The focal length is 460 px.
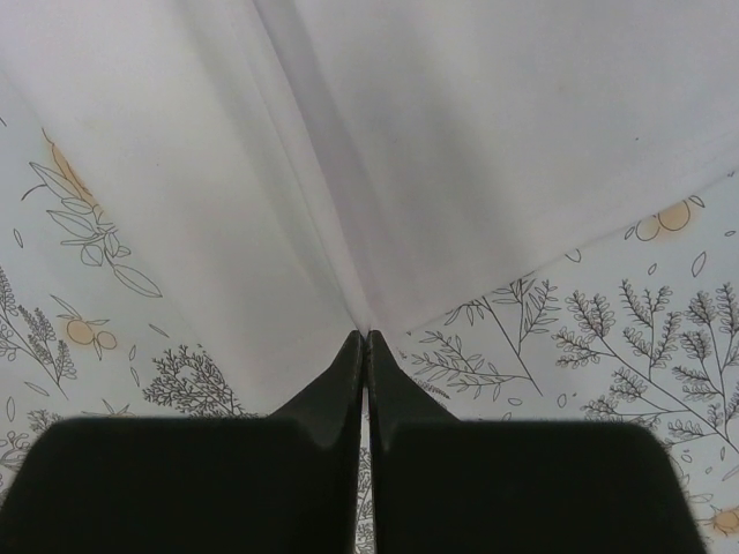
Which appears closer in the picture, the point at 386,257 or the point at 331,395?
the point at 331,395

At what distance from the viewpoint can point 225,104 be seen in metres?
0.152

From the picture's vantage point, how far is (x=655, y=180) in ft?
0.527

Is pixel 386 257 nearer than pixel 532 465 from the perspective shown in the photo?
No

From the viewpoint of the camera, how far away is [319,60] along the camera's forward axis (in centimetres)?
14.7

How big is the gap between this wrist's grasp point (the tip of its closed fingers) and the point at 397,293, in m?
0.034

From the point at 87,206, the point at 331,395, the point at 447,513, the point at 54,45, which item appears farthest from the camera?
the point at 87,206

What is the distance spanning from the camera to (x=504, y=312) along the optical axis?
0.594ft

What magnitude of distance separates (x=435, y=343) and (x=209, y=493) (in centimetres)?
16.1

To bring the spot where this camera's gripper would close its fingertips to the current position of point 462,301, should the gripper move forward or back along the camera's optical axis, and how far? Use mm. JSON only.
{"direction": "forward", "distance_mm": 30}

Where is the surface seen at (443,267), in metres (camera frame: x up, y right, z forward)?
(0.006, 0.028, 0.173)

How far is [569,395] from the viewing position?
196 mm

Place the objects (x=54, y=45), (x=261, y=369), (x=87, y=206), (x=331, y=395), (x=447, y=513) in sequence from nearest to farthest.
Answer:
(x=447, y=513) → (x=331, y=395) → (x=54, y=45) → (x=87, y=206) → (x=261, y=369)

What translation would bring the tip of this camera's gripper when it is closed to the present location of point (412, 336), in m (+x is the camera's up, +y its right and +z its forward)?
(-0.003, 0.019, 0.036)

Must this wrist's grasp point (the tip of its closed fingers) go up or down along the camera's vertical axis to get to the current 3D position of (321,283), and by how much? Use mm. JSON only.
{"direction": "up", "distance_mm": 19}

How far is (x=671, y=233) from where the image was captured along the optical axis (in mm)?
168

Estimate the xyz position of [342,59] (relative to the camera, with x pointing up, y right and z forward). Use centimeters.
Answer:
(7.2, -0.9, 14.7)

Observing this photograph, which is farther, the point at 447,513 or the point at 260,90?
the point at 260,90

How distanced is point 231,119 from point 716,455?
0.255 meters

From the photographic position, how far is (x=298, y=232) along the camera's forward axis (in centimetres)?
16.8

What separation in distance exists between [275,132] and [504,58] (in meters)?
0.079

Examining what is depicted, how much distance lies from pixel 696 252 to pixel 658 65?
7.1 centimetres

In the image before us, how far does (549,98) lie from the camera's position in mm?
151

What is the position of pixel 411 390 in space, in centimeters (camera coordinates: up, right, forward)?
(-2.2, 0.9, 9.4)

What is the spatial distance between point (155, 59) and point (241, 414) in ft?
0.471

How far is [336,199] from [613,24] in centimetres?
10.5

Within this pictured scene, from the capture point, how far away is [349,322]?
0.600 ft
